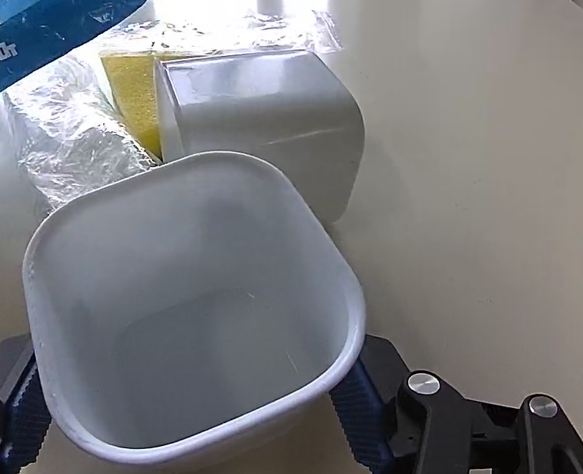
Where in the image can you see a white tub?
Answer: (x=198, y=310)
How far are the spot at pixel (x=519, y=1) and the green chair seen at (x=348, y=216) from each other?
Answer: can't see any green chair
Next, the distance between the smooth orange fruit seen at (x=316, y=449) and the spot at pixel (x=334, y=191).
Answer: can't see any smooth orange fruit
